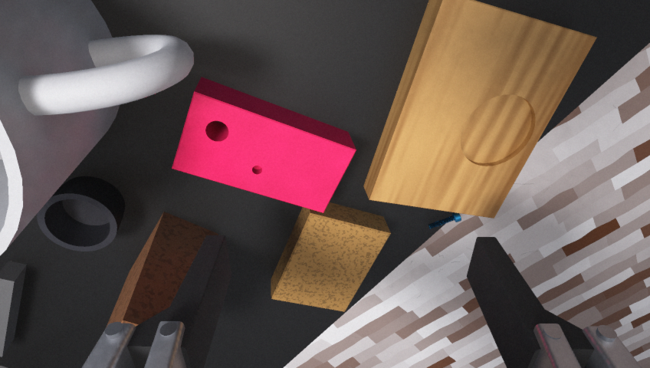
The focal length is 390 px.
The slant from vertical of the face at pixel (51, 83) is 41 degrees.
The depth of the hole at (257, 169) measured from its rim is 4 millimeters.
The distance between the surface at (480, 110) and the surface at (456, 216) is 64 millimeters.
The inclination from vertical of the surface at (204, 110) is 90 degrees.
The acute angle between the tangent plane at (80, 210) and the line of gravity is 90 degrees.
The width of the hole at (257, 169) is 4 millimeters.
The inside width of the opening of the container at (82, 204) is 26 millimeters.
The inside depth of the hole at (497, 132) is 3 millimeters.
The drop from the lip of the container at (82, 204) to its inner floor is 15 millimeters.
